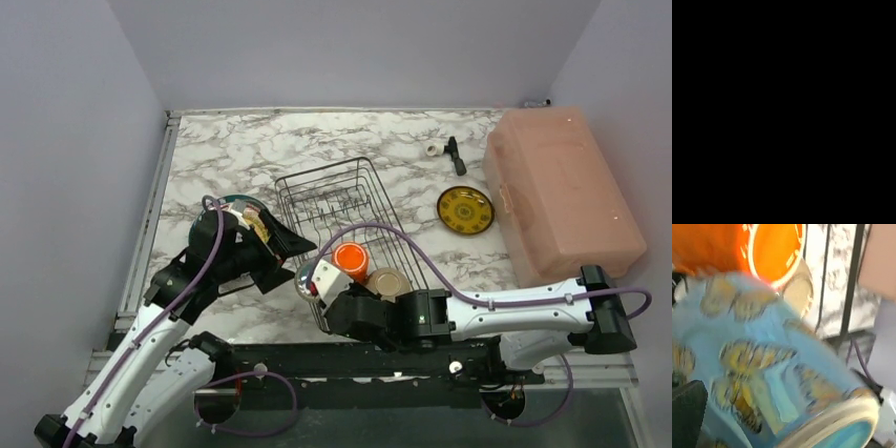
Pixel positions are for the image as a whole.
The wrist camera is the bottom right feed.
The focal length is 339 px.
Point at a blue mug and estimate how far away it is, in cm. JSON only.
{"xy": [777, 410], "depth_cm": 14.7}
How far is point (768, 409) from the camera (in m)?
0.15
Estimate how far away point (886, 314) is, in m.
0.85
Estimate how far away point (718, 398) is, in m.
0.16
